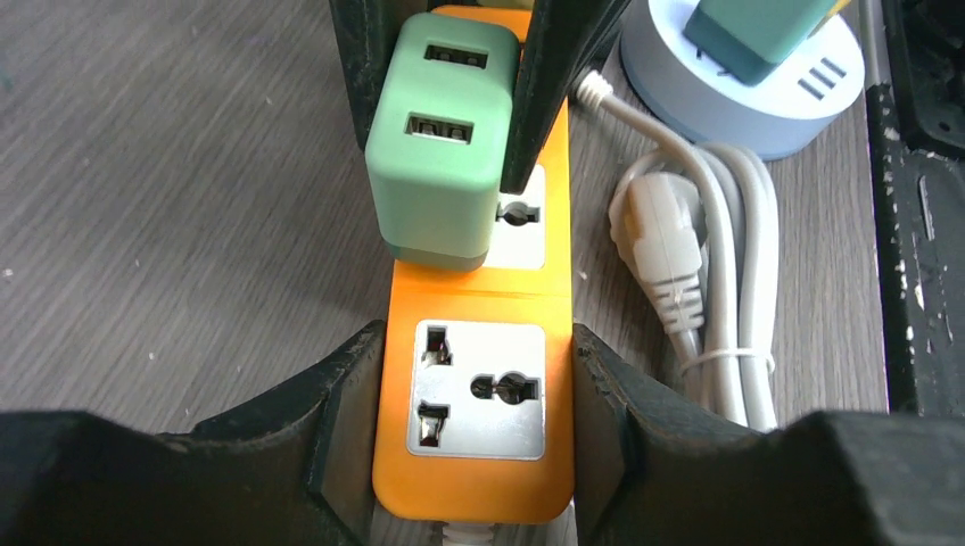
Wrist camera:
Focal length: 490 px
Prompt: Turn the image upside down: which of the plug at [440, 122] or the orange socket strip would now appear lower?
Response: the plug

Prompt: Using the usual image convention with the origin at the top-left corner, which has a greater row index: the plug or the orange socket strip?
Response: the orange socket strip

